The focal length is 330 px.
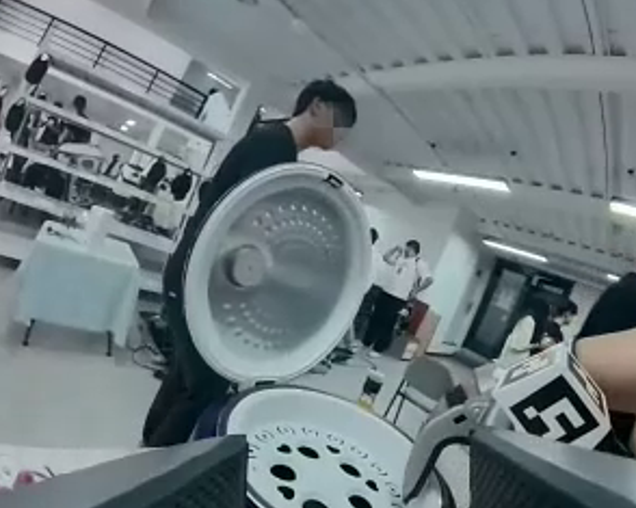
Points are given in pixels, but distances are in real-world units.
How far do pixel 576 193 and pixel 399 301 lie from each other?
2466mm

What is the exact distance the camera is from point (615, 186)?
2457 millimetres

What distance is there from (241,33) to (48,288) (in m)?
2.92

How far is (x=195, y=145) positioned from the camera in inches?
140.06

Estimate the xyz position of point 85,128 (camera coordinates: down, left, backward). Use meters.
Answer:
(-1.141, 2.095, -2.589)

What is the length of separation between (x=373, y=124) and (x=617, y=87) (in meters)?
2.74

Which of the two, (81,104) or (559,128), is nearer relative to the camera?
(559,128)

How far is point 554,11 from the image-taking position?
4.438 ft

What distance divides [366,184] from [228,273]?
4612 millimetres

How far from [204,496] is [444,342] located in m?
4.60

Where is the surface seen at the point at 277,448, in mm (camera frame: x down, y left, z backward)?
(206, 46, -314)

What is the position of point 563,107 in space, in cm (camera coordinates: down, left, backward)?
(-117.0, -183.7, -200.4)

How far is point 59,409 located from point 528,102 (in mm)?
3621

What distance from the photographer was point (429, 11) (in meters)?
1.88

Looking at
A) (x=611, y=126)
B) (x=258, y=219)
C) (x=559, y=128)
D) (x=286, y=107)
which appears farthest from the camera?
(x=286, y=107)

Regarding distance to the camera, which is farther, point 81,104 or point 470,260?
point 470,260

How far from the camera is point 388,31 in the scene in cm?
225.8

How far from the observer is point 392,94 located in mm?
2953

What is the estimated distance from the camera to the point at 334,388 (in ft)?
9.70

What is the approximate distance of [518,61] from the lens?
5.948ft

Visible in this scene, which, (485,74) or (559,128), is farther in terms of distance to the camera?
(559,128)

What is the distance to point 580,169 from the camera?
8.409 feet

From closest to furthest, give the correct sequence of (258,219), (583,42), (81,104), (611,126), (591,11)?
(258,219), (591,11), (583,42), (611,126), (81,104)
